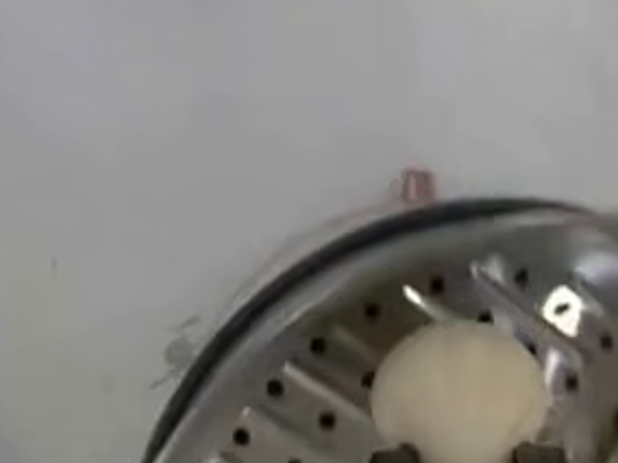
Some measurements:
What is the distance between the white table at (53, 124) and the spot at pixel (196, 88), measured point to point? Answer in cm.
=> 7.6
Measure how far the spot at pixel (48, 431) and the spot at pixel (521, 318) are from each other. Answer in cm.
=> 28.4
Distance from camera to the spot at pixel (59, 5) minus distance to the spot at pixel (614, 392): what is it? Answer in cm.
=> 11.6
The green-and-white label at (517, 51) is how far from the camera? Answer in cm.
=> not in the image
